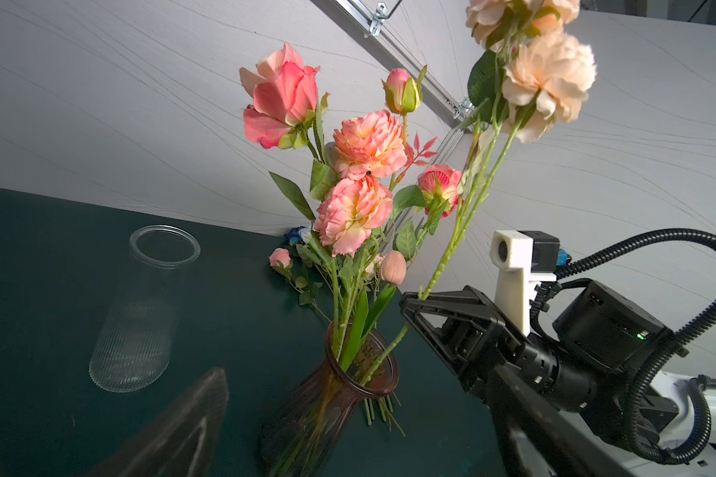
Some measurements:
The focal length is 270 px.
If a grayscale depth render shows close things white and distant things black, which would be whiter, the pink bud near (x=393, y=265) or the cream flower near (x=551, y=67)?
the cream flower
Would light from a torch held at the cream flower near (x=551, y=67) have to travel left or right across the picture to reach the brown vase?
left
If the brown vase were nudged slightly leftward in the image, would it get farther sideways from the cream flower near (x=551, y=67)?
yes
